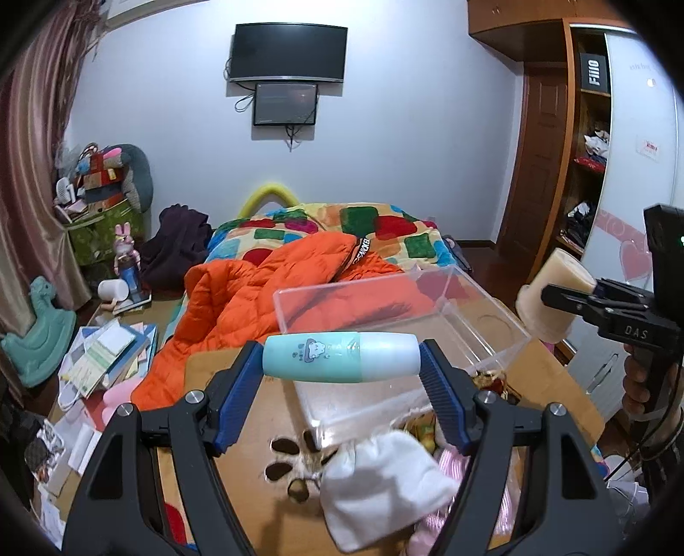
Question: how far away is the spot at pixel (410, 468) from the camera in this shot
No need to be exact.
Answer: 0.15 m

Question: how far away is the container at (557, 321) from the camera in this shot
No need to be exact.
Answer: 0.17 m

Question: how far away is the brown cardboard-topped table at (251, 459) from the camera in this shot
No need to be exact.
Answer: 0.19 m

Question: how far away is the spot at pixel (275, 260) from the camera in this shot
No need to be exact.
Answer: 0.45 m

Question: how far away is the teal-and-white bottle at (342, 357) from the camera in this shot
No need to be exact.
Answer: 0.10 m

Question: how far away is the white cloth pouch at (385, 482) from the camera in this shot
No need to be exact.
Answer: 0.14 m

